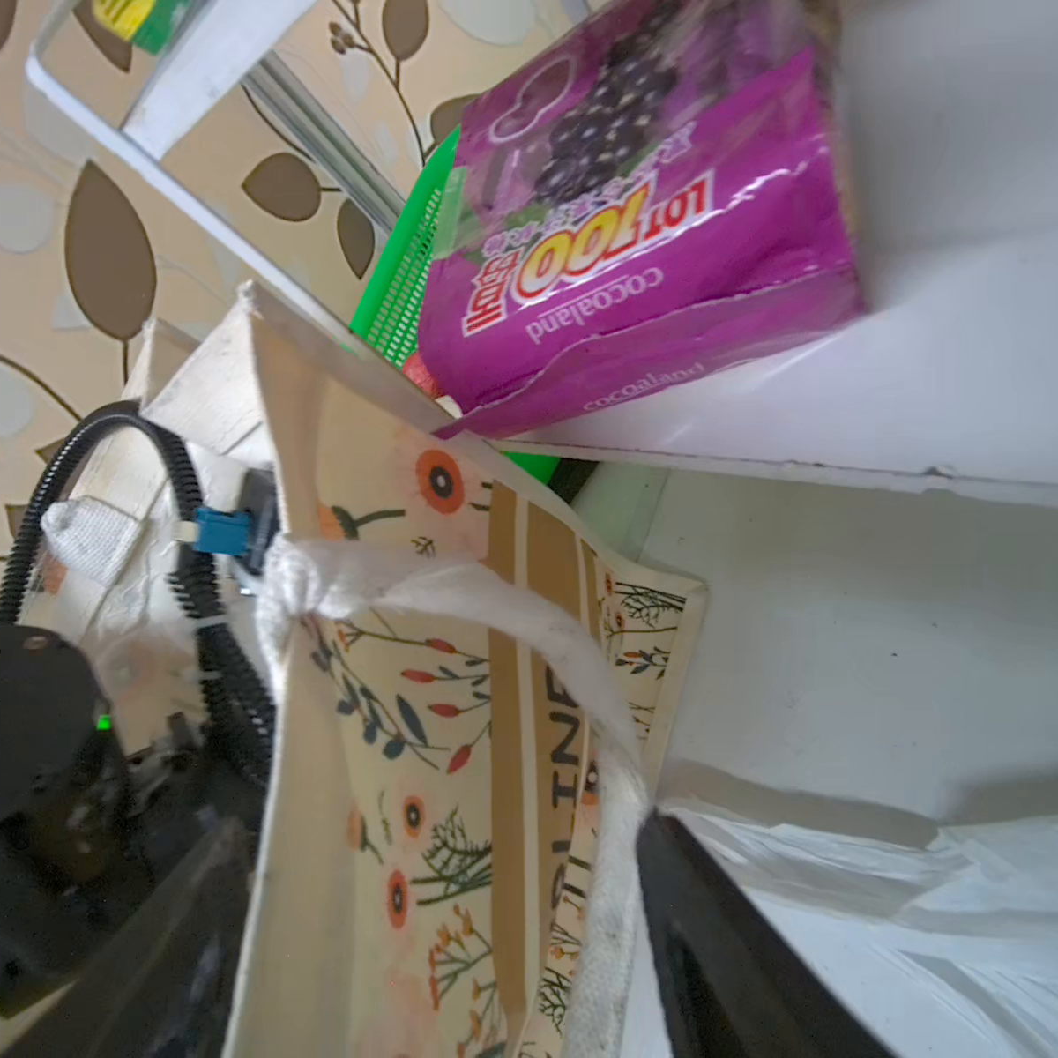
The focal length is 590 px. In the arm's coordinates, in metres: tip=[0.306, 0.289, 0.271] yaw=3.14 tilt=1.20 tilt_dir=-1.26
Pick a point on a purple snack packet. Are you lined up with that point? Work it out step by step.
Purple snack packet: pixel (644, 251)
Going straight down, the gripper lands at: (811, 920)
Error right in the image ≈ 0.053 m, ignoring height (the point only appears left of the landing spot because of the viewpoint)
Error up in the image ≈ 0.134 m
Image right, in the arm's axes = (cos(yaw), sin(yaw)) = (cos(3.14), sin(3.14)) = (-1.000, 0.002)
Image up, in the arm's axes = (-sin(yaw), cos(yaw)) = (-0.002, -1.000)
Move = error right × image right + error up × image up = 0.053 × (-1.000, 0.002) + 0.134 × (-0.002, -1.000) = (-0.053, -0.134) m
Goal = tip + move = (0.306, 0.289) + (-0.053, -0.134) = (0.253, 0.155) m
Length of the move = √((-0.053)² + (-0.134)²) = 0.144 m
Lined up (within 0.02 m)? 0.144 ≥ 0.02, so no
